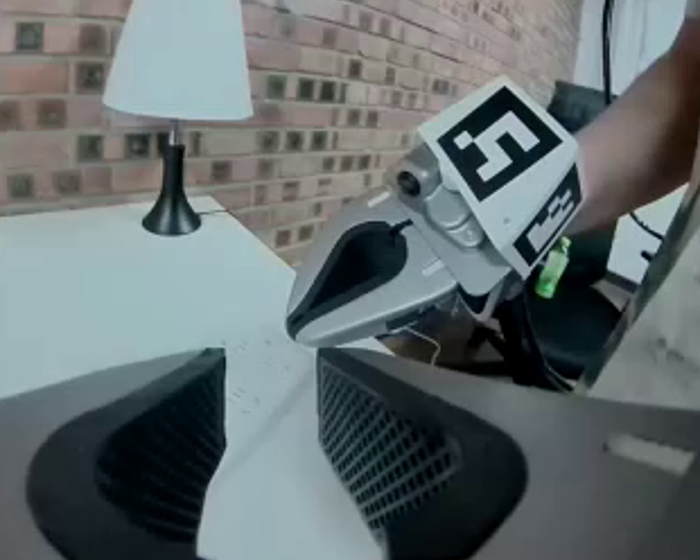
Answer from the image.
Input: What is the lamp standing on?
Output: The lamp is standing on a white table.
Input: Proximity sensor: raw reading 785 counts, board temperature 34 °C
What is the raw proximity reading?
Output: 785 counts
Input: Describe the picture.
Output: A gripper's two dark-padded jaws are in front of a white table with a lamp by a brick wall, while an arm reaches in with another grey gripper bearing black-and-white markers.
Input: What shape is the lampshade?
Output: A tapered cone with a cut-off top.
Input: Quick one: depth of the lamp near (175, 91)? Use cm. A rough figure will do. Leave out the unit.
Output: 32
